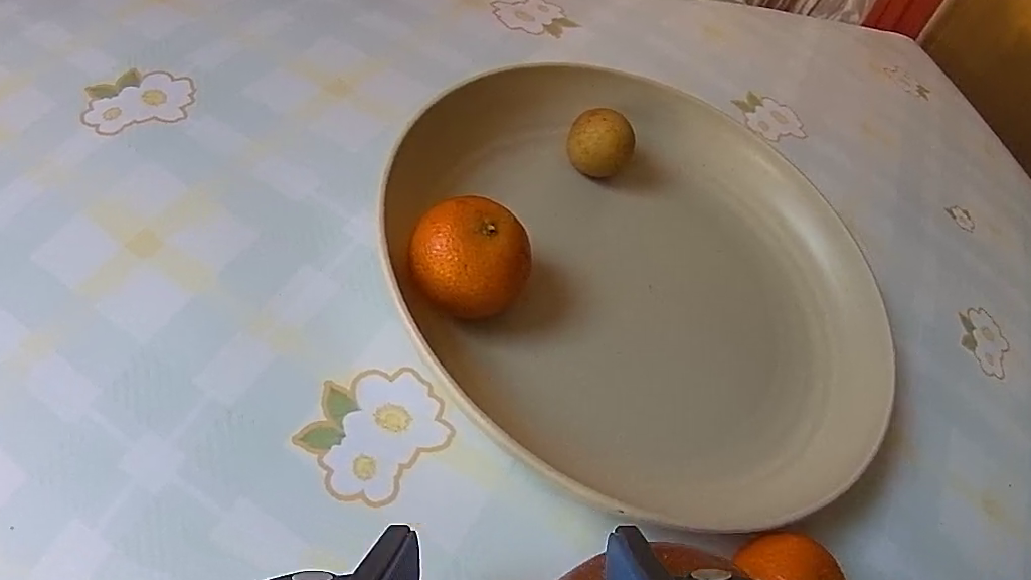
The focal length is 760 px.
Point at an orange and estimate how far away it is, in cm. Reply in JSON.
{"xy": [470, 257], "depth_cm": 21.7}
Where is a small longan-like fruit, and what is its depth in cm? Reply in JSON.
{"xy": [603, 141], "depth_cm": 27.8}
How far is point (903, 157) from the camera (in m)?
0.402
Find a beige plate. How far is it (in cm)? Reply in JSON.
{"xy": [726, 411], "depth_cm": 25.2}
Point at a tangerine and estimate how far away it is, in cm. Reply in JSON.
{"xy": [792, 567], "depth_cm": 19.6}
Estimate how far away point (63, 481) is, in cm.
17.8
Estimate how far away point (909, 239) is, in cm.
35.5
